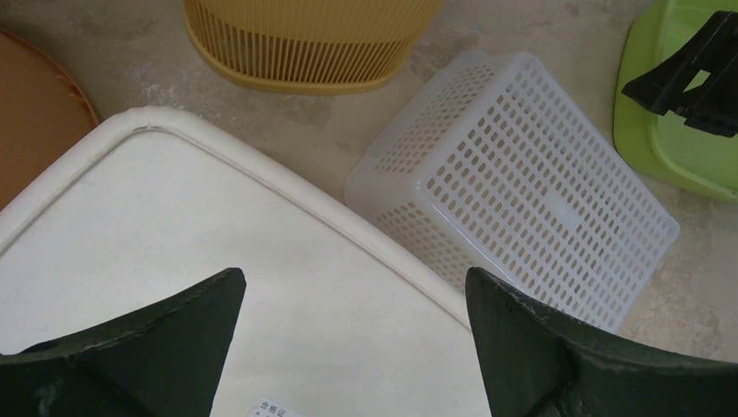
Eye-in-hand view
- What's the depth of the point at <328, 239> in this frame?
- About 21.9 cm from the camera.
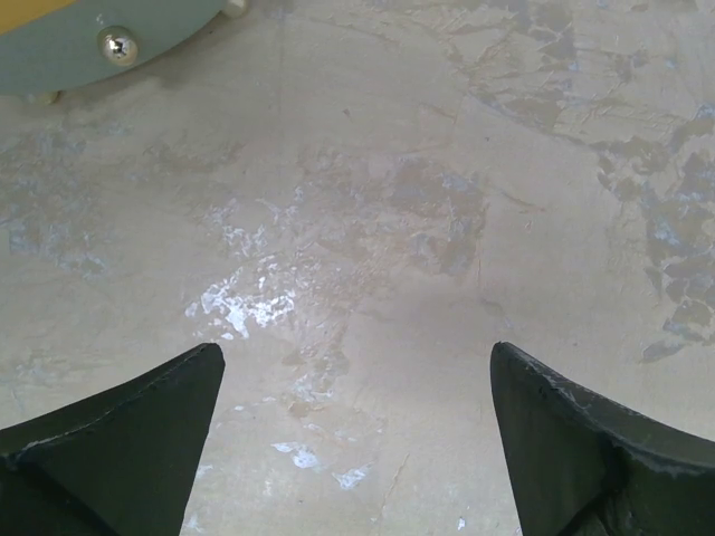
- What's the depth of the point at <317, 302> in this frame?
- About 35.6 cm from the camera.
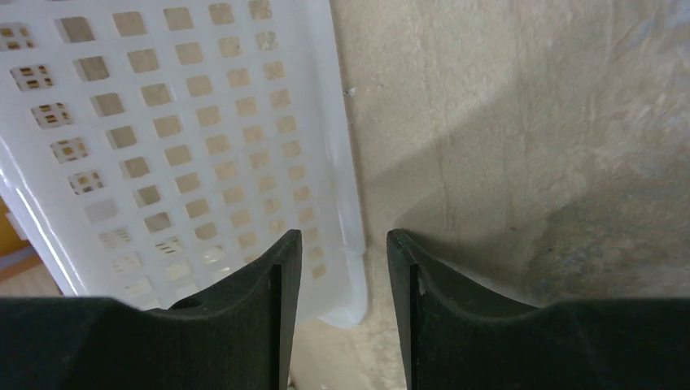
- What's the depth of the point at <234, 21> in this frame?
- About 13.1 cm from the camera.
